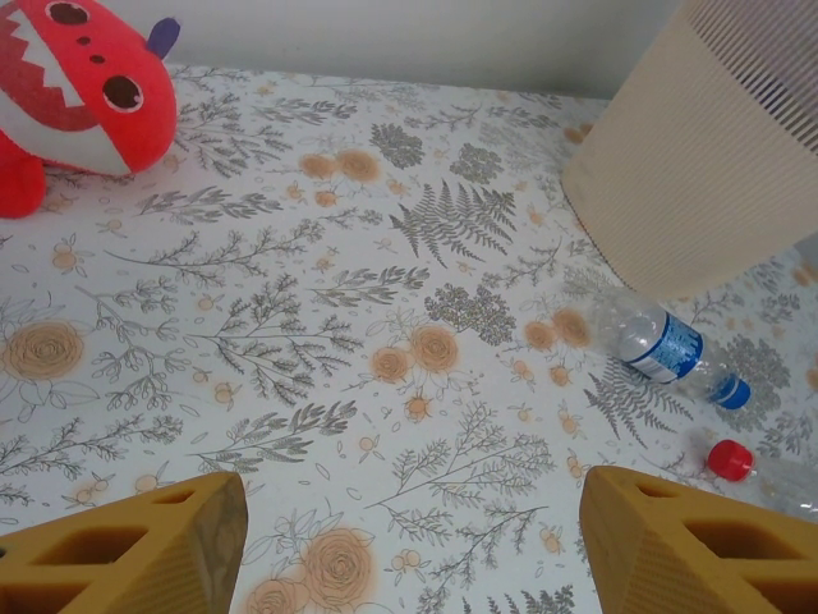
Is the blue-labelled bottle at (658,346) located on the left relative to the gripper in this image? (yes/no) No
Looking at the image, does the bin at (697,166) sit to the right of the end effector? (yes/no) Yes
Checking: how far is the blue-labelled bottle at (658,346) from my camera right now? Answer in millimeters. 425 millimeters
how much do i slide the jaws over and up or down so they're lined up on the red plush toy at (77,91)
Answer in millimeters. Left 208 millimeters / up 60 millimeters
remaining end effector advance to the red plush toy at (77,91)? Answer in millimeters. 266 millimeters
So how far away from us is the bin at (697,166) in this picture? Answer in millimeters. 424 millimeters
